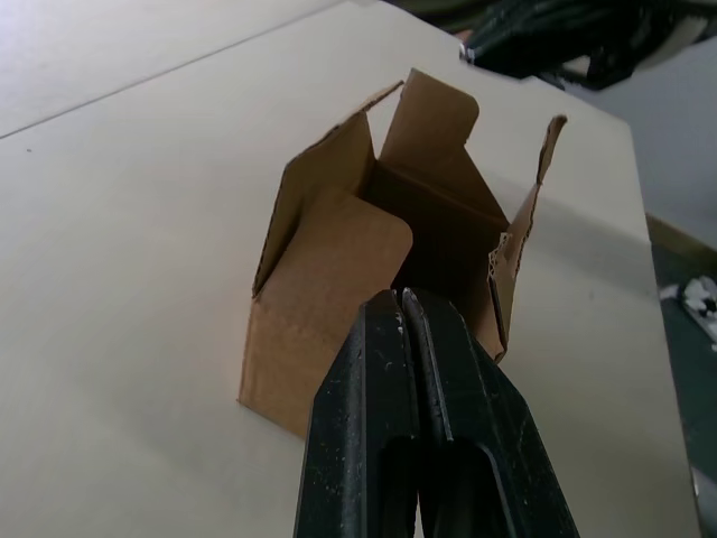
[INFO] the point at x=489, y=21 distance from lens (millimeters): 176
[INFO] the point at x=168, y=482 depth estimate (millimeters): 148
[INFO] the point at x=438, y=389 depth (millimeters): 61
[INFO] depth to the point at x=527, y=25 (millimeters): 171
[INFO] the point at x=195, y=68 depth value (millimeters): 344
[INFO] the point at x=195, y=430 depth value (millimeters): 161
[INFO] the point at x=260, y=432 range from camera (millimeters): 168
